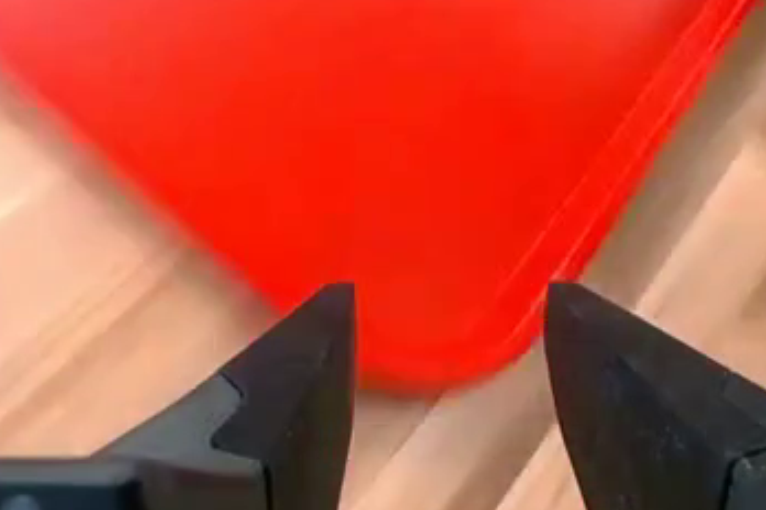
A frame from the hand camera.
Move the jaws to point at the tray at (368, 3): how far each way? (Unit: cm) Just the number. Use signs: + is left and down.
[2.5, -2.1]

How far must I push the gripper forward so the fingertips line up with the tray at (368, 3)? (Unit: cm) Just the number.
29.6

